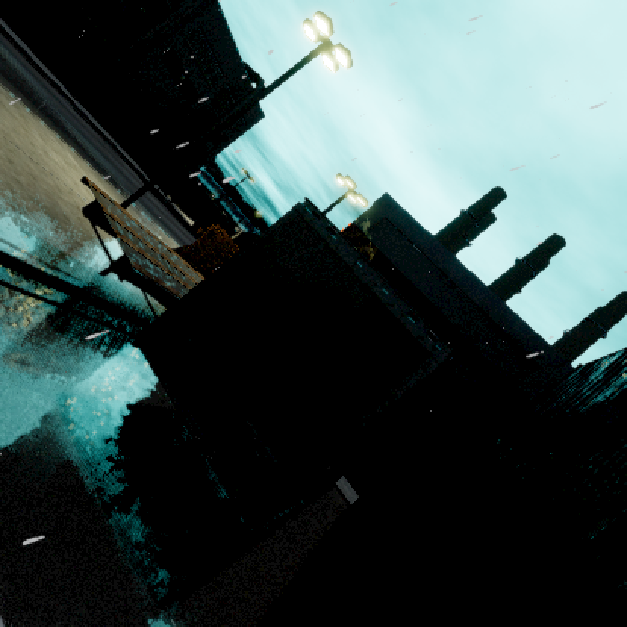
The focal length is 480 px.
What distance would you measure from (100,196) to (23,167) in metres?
4.11

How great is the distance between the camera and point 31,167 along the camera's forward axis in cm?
1093

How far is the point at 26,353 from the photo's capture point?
19.7ft

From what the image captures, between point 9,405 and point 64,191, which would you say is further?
point 64,191

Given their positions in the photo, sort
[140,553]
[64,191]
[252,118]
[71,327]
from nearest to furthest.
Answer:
[140,553]
[71,327]
[64,191]
[252,118]

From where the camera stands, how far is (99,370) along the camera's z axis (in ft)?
25.2

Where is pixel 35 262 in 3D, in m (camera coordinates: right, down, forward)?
(-4.53, -0.84, 7.36)

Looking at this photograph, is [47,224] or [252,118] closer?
[47,224]

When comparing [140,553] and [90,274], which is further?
[90,274]

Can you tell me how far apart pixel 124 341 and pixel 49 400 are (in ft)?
12.8

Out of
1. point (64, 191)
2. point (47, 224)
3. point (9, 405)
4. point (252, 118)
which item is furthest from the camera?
point (252, 118)

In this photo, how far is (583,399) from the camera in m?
9.88

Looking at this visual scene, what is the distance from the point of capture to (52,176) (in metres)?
12.2

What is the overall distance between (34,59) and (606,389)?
35878mm

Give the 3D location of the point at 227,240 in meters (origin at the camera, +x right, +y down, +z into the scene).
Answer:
(-3.43, -2.92, 18.30)

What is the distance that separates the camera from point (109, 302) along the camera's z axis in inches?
370

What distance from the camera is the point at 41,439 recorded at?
5214 millimetres

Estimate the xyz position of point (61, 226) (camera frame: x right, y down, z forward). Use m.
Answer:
(-5.58, -1.93, 9.95)

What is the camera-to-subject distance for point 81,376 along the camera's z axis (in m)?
6.97

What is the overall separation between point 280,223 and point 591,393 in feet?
23.5

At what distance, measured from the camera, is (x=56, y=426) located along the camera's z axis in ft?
18.5

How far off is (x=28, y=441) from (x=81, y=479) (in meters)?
0.77

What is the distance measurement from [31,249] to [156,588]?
548 cm
